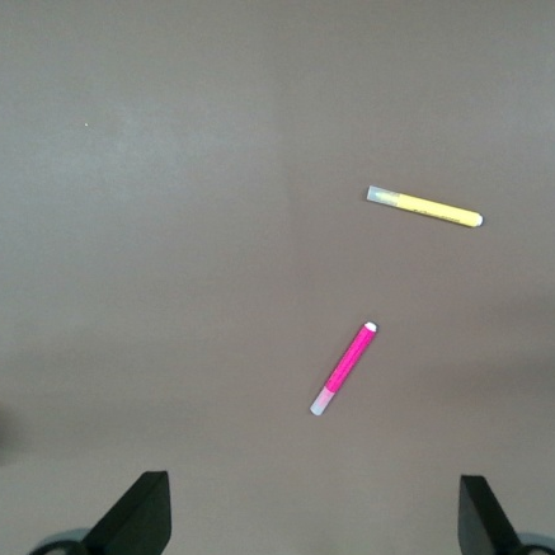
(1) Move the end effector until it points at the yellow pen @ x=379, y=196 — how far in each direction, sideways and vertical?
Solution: right by 4.5 cm / up by 13.8 cm
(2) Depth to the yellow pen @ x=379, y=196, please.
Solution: ~55.7 cm
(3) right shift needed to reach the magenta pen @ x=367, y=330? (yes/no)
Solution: yes
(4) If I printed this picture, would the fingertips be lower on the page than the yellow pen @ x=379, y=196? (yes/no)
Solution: yes
